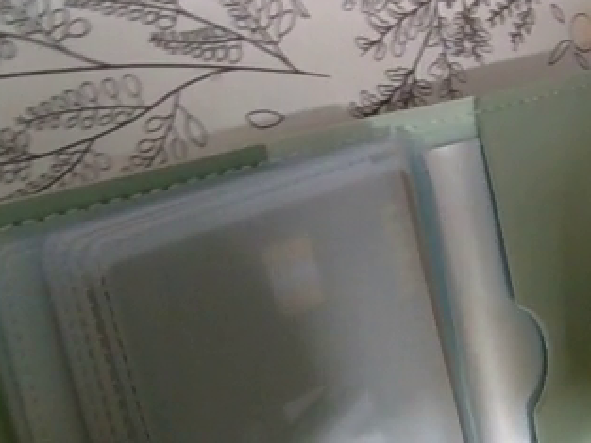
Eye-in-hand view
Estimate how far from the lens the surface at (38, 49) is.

approximately 10 cm

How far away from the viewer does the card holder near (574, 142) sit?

approximately 16 cm

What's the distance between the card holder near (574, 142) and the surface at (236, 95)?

approximately 8 cm

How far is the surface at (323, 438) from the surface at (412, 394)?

approximately 2 cm

